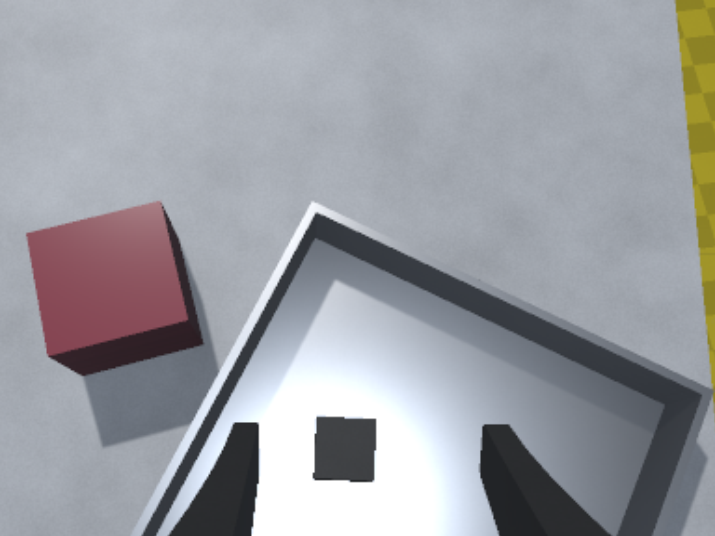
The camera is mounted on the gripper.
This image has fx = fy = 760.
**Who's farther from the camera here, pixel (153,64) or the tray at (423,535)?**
Pixel (153,64) is further away.

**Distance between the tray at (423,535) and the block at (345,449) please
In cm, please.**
approx 3.8 cm

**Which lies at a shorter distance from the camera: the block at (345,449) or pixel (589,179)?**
That's the block at (345,449).

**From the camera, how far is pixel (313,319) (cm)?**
24.2 cm, roughly.

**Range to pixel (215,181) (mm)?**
It's roughly 257 mm from the lens.

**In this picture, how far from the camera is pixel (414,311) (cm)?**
It's roughly 24.5 cm from the lens.

